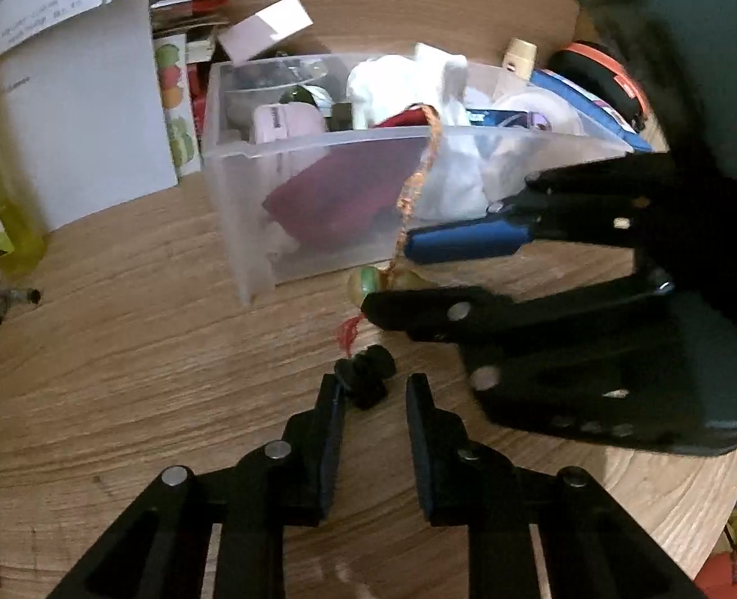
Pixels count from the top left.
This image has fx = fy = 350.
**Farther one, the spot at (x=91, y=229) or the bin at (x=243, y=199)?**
spot at (x=91, y=229)

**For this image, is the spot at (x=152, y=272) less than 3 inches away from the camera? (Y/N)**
N

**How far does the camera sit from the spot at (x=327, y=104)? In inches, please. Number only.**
7.7

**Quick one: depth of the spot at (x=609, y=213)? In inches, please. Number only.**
4.0

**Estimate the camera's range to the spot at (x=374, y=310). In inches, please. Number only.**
5.3

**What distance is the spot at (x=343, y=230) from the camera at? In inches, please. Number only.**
5.8

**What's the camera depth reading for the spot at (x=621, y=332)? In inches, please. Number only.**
2.7

